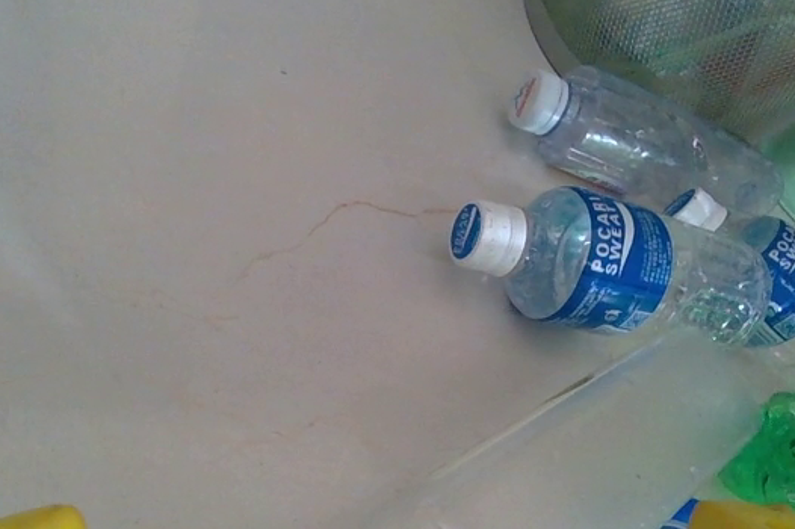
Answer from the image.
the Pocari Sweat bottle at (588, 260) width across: 5.6 cm
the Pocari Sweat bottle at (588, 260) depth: 24.3 cm
